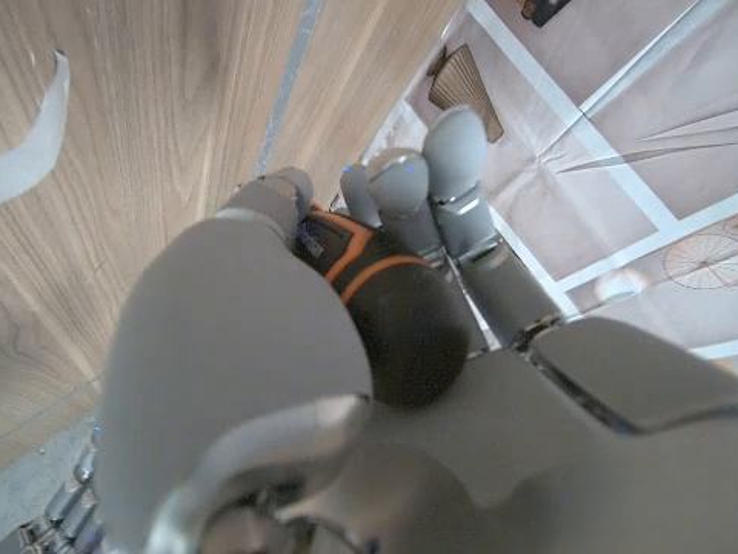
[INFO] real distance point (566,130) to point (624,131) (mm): 55
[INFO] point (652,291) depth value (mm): 456
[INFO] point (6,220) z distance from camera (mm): 210
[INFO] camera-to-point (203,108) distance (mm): 264
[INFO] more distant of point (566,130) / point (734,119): point (566,130)
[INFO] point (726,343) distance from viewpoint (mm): 436
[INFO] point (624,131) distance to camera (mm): 402
